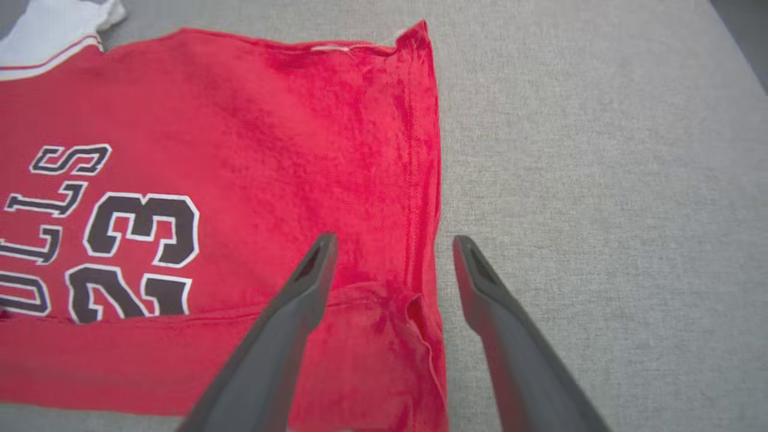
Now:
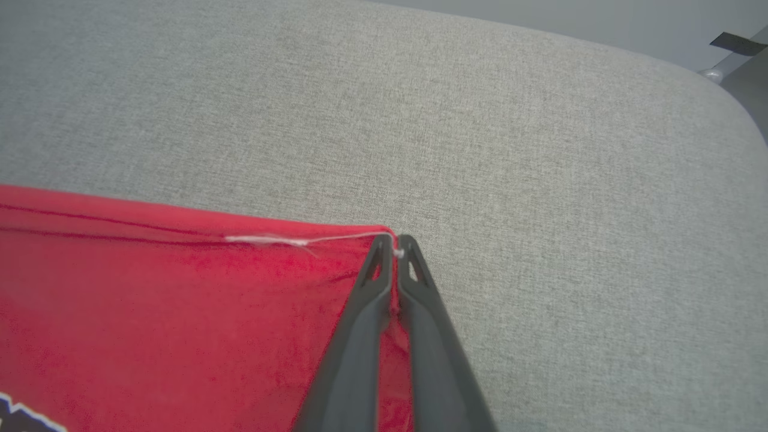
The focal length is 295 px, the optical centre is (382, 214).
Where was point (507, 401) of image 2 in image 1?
[510, 139]
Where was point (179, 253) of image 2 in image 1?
[255, 83]
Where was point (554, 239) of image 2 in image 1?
[525, 43]
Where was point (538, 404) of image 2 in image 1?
[534, 138]
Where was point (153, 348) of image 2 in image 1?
[249, 136]
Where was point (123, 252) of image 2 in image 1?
[215, 89]
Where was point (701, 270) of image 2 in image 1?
[647, 51]
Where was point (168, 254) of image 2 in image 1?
[247, 85]
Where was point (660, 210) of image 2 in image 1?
[606, 19]
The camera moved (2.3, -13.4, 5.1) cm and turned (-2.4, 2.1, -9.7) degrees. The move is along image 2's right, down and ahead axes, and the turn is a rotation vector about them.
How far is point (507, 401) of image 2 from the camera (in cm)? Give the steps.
In image 1: (510, 139)
Lens distortion: small
Without the rotation = (510, 139) rotated by (2.4, -2.1, 9.7) degrees = (510, 149)
Disparity in y = 149 - 401 = -252 px
Pixels from centre = 149 - 214 = -65 px
Depth = (focal length · move down - pixels from centre · move ahead) / disparity = (295 · (-13.4) - (-65) · 5.1) / (-252) = (-3953 - (-331.5)) / (-252) = -3621.5 / (-252) = 14.4 cm
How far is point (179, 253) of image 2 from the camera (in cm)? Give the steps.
In image 1: (255, 83)
Lens distortion: small
Without the rotation = (255, 83) rotated by (2.4, -2.1, 9.7) degrees = (265, 44)
Disparity in y = 44 - 253 = -209 px
Pixels from centre = 44 - 214 = -170 px
Depth = (focal length · move down - pixels from centre · move ahead) / disparity = (295 · (-13.4) - (-170) · 5.1) / (-209) = (-3953 - (-867)) / (-209) = -3086 / (-209) = 14.8 cm
